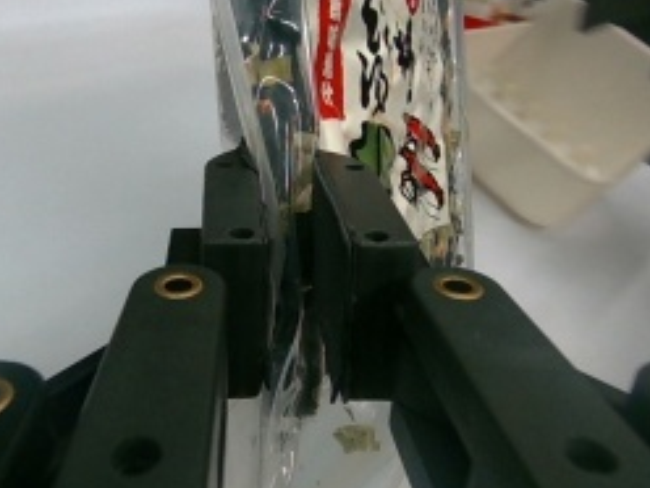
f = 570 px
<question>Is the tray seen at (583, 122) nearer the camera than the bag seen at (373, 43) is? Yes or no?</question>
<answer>No</answer>
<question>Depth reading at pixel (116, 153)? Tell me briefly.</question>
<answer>The camera sees pixel (116, 153) at a depth of 10.7 inches.</answer>
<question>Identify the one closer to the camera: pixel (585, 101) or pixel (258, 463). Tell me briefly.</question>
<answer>Between pixel (258, 463) and pixel (585, 101), the nearer to the camera turns out to be pixel (258, 463).</answer>
